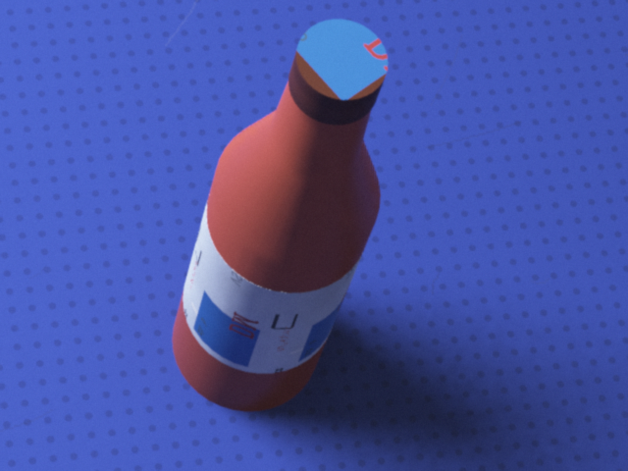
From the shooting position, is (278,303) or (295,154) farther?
(278,303)

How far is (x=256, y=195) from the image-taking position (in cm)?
83.5

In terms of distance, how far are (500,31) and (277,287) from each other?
0.250 meters

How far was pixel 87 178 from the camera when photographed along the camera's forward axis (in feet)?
3.299

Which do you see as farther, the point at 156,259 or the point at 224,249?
the point at 156,259

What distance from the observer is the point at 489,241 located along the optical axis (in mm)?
1023

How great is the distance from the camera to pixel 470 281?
1.013 meters

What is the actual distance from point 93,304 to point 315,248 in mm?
165

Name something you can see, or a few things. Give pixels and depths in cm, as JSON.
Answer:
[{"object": "bottle", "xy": [285, 228], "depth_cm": 83.7}]

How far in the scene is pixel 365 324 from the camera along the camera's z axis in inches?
39.23

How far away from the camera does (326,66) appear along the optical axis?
77.7cm

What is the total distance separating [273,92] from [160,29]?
0.056 metres

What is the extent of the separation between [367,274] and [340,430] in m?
0.071

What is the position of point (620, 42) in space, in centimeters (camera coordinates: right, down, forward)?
(13.6, -8.6, 107.7)

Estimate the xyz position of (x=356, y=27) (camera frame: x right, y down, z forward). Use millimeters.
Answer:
(14, -67, 785)

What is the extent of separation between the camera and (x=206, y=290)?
0.901 m

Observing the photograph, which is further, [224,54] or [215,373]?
[224,54]

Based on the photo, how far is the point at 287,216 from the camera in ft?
2.733
